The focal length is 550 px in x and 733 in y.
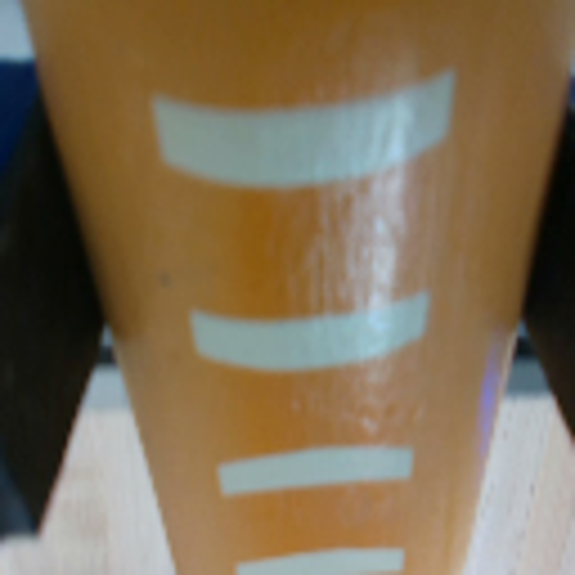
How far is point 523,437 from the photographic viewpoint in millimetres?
329

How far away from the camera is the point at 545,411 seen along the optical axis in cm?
32.3

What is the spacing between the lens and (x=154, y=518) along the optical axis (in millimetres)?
319

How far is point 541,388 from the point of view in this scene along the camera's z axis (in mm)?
270

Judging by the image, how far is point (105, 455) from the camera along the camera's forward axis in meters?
0.297

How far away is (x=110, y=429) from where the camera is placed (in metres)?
0.290

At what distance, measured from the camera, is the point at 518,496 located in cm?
34.8

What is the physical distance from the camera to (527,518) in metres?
0.357

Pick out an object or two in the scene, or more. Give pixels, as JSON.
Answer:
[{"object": "bread", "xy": [303, 294]}]
